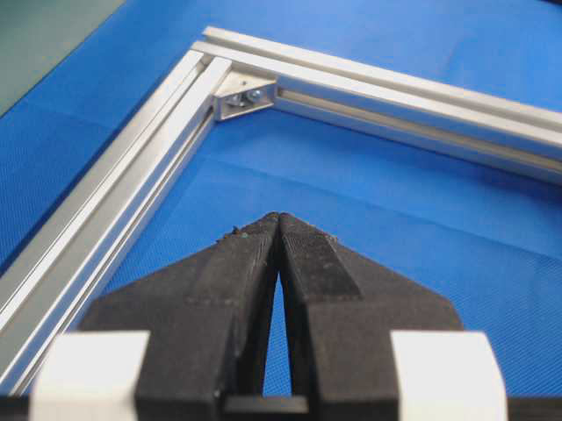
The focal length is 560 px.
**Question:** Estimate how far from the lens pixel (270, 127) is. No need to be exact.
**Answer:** Estimated at 34 centimeters.

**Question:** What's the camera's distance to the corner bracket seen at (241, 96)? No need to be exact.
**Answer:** Depth: 33 centimeters.

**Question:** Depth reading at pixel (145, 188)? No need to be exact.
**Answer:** 27 centimeters.

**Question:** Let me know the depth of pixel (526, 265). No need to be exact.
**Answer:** 28 centimeters.

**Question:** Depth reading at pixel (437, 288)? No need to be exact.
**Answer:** Close to 27 centimeters.

